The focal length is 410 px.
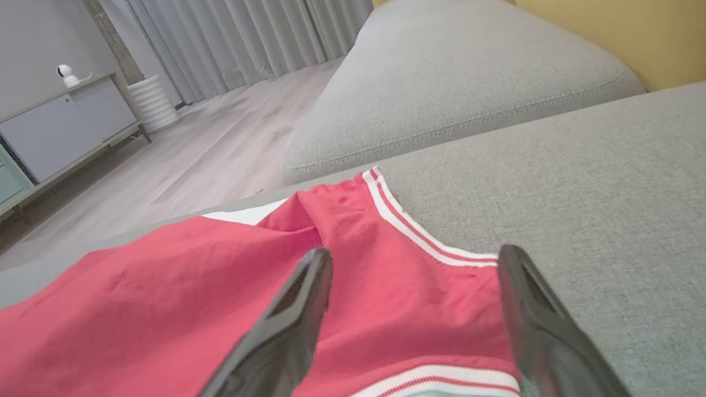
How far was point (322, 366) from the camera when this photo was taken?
6.96 inches

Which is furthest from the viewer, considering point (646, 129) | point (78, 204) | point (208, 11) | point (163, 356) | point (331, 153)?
point (208, 11)

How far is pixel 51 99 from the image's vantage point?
242.1 centimetres

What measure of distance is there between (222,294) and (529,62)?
0.56 meters

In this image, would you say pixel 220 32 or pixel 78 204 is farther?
pixel 220 32

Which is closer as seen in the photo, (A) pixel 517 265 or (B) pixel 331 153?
(A) pixel 517 265

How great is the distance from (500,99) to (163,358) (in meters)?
0.50

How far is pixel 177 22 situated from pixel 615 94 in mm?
3974

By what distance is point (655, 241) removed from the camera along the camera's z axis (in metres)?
0.20

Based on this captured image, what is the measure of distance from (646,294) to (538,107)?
421 mm

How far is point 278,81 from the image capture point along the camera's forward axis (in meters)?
3.57

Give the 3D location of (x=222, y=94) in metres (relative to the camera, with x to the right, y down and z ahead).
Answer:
(-1.168, -0.936, 4.011)

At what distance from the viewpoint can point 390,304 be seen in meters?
0.18

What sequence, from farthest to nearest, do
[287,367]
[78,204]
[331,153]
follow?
[78,204] → [331,153] → [287,367]

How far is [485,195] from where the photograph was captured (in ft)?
0.94

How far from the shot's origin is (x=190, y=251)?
27.5 cm

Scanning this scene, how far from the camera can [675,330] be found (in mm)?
153

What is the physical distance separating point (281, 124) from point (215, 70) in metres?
1.95

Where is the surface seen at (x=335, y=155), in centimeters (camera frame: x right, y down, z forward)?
(-2.4, -6.3, 61.6)

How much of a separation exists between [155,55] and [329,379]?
170.95 inches

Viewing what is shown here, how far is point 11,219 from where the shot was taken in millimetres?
2444

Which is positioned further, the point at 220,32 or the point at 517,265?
the point at 220,32

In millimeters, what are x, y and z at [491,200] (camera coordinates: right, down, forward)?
(96, 1, 277)
